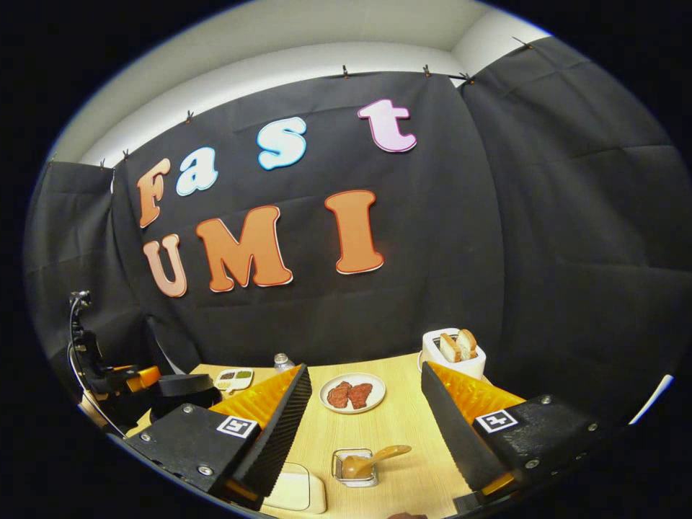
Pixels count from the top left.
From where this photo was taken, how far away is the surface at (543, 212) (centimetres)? Roughly 52 centimetres.
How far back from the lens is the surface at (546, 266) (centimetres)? 53 centimetres from the camera.
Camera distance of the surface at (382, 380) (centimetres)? That's 64 centimetres.
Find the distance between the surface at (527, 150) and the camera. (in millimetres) Somewhere near 513 millimetres.
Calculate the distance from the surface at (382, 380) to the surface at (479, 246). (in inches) Best guess: 25 inches.
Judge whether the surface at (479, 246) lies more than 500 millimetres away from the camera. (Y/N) Y
